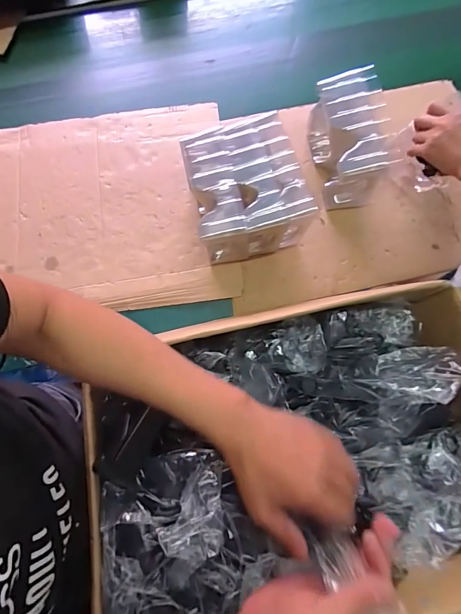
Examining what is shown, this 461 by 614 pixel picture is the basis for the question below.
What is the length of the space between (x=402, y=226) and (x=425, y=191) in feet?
0.248

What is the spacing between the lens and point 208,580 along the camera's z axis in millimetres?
419

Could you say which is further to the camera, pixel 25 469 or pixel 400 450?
pixel 400 450

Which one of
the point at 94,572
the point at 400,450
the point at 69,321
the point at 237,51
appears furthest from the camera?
the point at 237,51

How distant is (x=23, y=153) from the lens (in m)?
0.613

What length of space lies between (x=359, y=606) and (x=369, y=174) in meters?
0.485

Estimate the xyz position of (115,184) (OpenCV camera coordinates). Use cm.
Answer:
(-20.9, -22.4, 61.8)

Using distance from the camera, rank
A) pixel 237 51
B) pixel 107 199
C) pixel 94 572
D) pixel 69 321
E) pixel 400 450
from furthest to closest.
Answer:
pixel 237 51
pixel 107 199
pixel 400 450
pixel 94 572
pixel 69 321

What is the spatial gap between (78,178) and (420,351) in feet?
2.014

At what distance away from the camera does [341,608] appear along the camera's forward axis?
280 millimetres

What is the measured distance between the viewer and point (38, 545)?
303mm

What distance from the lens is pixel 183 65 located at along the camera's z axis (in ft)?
2.234

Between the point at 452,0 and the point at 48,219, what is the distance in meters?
0.902

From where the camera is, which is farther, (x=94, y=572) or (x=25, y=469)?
(x=94, y=572)

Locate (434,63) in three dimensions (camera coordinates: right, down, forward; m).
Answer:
(0.423, -0.511, 0.732)

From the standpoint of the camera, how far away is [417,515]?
490 mm

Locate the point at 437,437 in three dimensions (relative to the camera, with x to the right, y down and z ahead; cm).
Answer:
(27.6, 17.2, 51.7)

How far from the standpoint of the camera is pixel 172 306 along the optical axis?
1.985ft

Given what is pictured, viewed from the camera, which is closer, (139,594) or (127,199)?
(139,594)

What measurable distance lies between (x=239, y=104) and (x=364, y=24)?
304 millimetres

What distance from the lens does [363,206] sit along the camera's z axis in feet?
2.052

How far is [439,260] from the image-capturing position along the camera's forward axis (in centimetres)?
61.7

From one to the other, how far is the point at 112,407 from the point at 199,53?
0.687 metres
